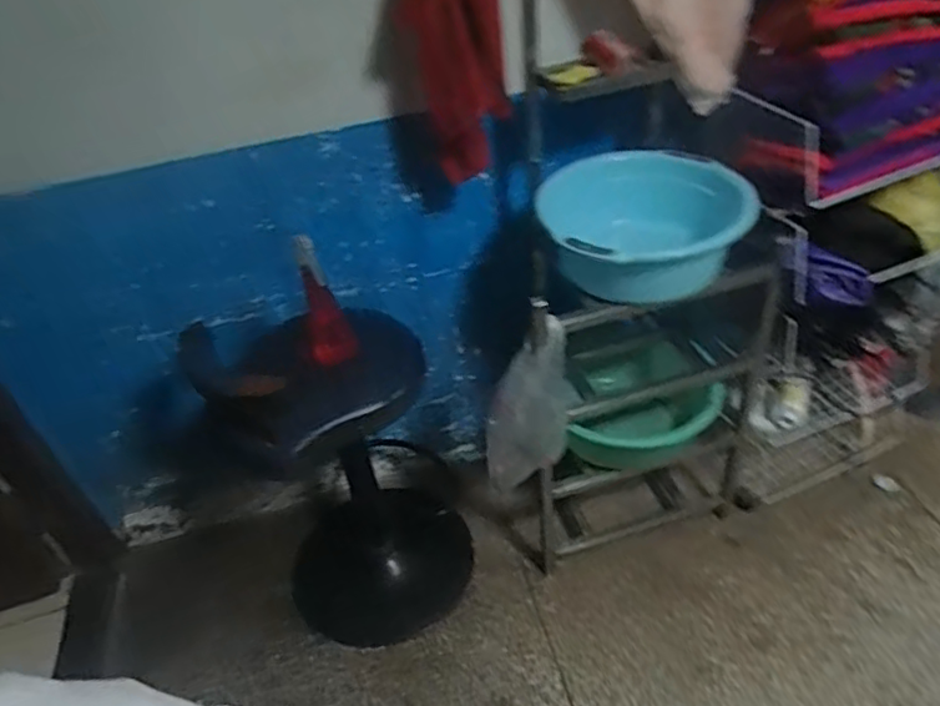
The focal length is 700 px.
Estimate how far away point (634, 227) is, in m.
1.10
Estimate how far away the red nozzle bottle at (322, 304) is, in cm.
127.2
